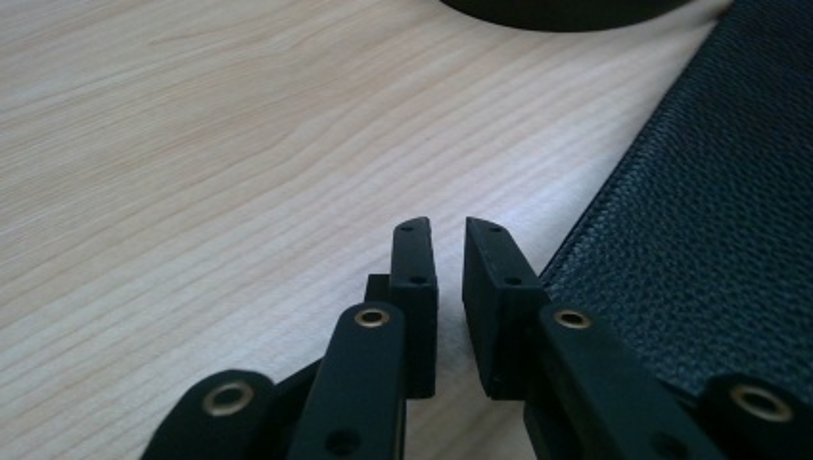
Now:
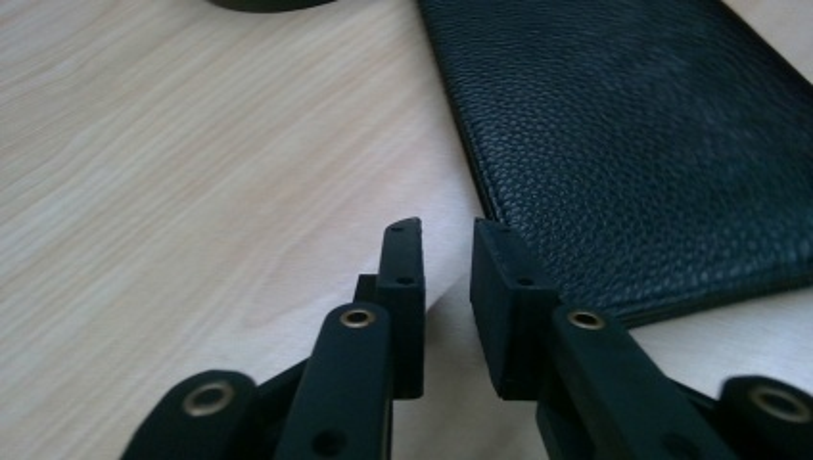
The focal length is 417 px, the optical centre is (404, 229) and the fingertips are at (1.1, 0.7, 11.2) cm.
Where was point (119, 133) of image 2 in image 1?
[353, 133]
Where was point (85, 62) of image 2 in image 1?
[302, 40]
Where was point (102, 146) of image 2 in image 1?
[333, 145]
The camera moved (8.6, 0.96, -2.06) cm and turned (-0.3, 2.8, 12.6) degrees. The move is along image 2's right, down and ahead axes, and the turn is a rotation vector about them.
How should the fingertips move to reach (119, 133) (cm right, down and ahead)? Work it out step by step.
Same point in image 1: (353, 133)
Lens distortion: small
With the camera's turn undone = (353, 133) rotated by (0.3, -2.8, -12.6) degrees = (312, 146)
Parallax in x = 312 − 119 = 193 px
Pixels from centre = 312 − 404 = -92 px
Depth = (focal length × move right − pixels from centre × move ahead) ÷ parallax = (417 × 8.6 − (-92) × (-2.06)) ÷ 193 = (3586.2 − 189.52) ÷ 193 = 3396.68 ÷ 193 = 17.6 cm
Right of the camera ≈ -12.2 cm
Down from the camera ≈ -4.1 cm
Offset = (right, down, depth) − fingertips = (-12.2, -4.1, 17.6) − (1.1, 0.7, 11.2) = (-13.3, -4.8, 6.4) cm
Between the fingers? no
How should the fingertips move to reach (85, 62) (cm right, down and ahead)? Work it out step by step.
Same point in image 1: (302, 40)
Lens distortion: small
With the camera's turn undone = (302, 40) rotated by (0.3, -2.8, -12.6) degrees = (240, 64)
Parallax in x = 240 − 85 = 155 px
Pixels from centre = 240 − 404 = -164 px
Depth = (focal length × move right − pixels from centre × move ahead) ÷ parallax = (417 × 8.6 − (-164) × (-2.06)) ÷ 155 = (3586.2 − 337.84) ÷ 155 = 3248.36 ÷ 155 = 21.0 cm
Right of the camera ≈ -16.3 cm
Down from the camera ≈ -8.5 cm
Offset = (right, down, depth) − fingertips = (-16.3, -8.5, 21.0) − (1.1, 0.7, 11.2) = (-17.4, -9.2, 9.8) cm
Between the fingers? no
